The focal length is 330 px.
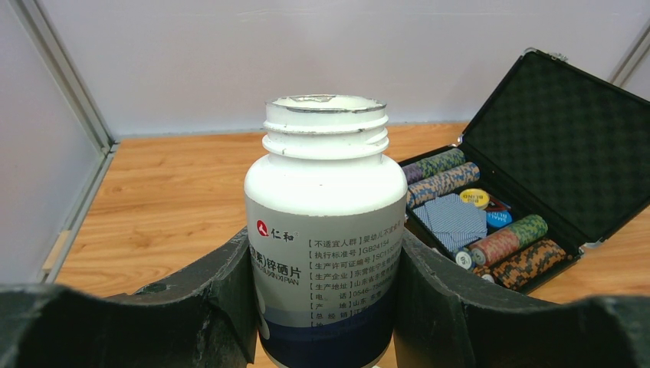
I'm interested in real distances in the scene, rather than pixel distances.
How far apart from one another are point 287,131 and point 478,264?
0.49m

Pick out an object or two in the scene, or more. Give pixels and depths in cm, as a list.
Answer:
- pill bottle (326, 192): 8.1 cm

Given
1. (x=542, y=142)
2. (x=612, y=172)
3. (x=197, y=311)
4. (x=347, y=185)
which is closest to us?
(x=197, y=311)

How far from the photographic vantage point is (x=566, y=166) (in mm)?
538

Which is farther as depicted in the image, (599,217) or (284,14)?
(284,14)

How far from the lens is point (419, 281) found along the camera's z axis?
0.09 meters

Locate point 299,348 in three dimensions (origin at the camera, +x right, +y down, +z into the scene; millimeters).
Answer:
(-9, 48, 99)

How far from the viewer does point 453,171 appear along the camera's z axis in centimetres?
59.9

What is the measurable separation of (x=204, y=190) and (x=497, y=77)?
0.68 m

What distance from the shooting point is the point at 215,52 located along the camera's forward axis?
24.68 inches

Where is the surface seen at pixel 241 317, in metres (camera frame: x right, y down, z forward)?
(-0.026, 0.037, 0.094)

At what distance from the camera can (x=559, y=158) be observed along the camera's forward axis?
546 mm

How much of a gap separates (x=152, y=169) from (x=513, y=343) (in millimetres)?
699

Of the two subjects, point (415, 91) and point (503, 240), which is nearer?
point (503, 240)

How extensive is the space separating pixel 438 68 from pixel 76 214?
0.76 metres

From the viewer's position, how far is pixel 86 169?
2.133 feet

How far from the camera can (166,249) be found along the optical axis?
51.4 centimetres

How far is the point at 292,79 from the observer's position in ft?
2.25
